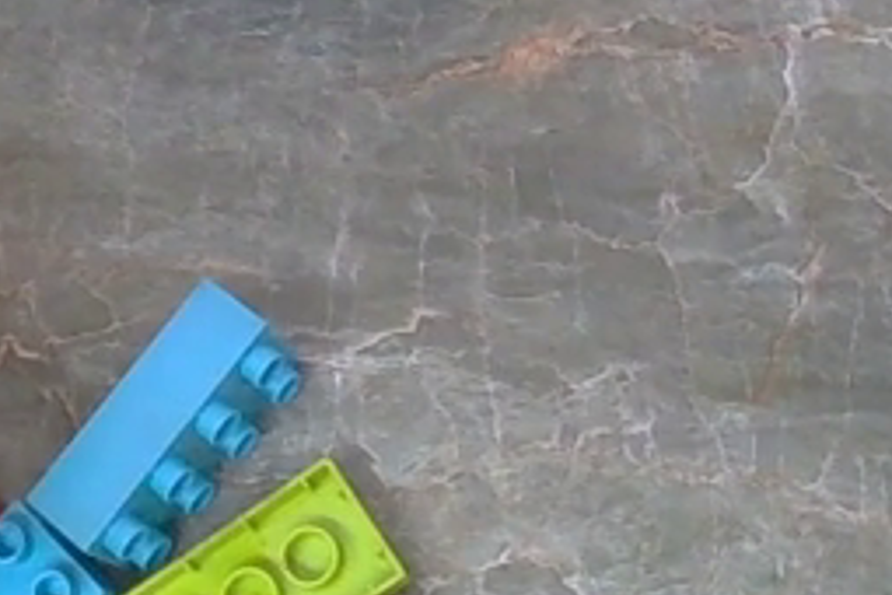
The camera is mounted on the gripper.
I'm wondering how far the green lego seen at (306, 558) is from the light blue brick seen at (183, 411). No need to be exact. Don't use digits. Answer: four centimetres
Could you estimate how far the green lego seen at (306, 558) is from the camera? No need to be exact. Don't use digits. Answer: thirty centimetres
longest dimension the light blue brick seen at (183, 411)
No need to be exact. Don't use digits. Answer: six centimetres
